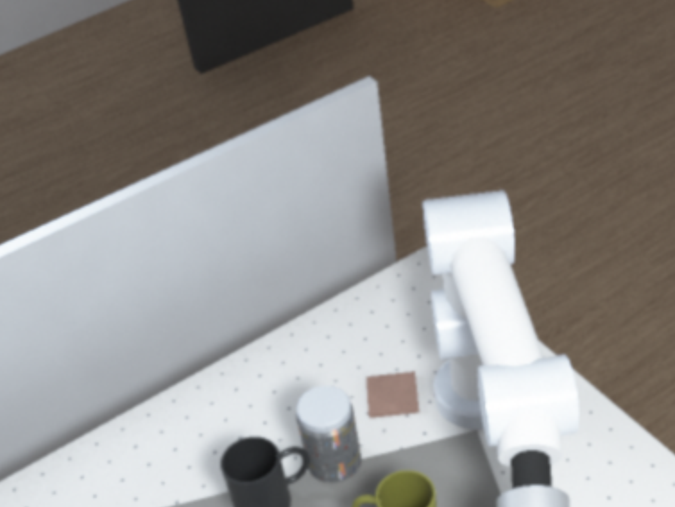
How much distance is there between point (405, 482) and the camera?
4.420 ft

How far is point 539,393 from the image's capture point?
46.53 inches

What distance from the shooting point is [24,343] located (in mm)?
1597

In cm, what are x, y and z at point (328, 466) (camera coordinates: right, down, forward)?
(-1.2, 28.0, 144.0)

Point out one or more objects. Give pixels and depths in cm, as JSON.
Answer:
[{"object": "jar", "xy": [328, 434], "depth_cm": 139.9}, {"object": "tile", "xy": [393, 395], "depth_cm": 156.1}]

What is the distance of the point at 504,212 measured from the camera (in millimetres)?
1316

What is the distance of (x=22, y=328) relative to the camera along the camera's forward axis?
5.191 feet

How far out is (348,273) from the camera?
6.256 ft

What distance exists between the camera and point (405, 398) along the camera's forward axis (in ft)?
5.097

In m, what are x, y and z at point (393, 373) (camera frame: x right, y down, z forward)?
(0.081, 0.175, 1.592)

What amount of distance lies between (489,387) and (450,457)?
1.038 ft

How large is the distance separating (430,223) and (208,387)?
0.490 meters

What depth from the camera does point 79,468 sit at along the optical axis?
1545 mm
